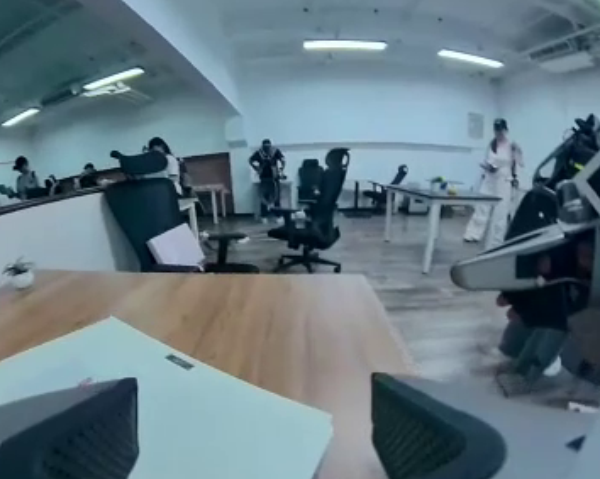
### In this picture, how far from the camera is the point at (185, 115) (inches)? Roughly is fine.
184 in

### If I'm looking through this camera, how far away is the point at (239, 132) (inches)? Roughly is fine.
188 in

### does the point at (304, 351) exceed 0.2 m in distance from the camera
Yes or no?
Yes

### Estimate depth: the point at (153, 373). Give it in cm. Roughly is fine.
20 cm

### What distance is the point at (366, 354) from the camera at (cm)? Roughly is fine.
33 cm

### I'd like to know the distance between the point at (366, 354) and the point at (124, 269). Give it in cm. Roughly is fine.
123 cm

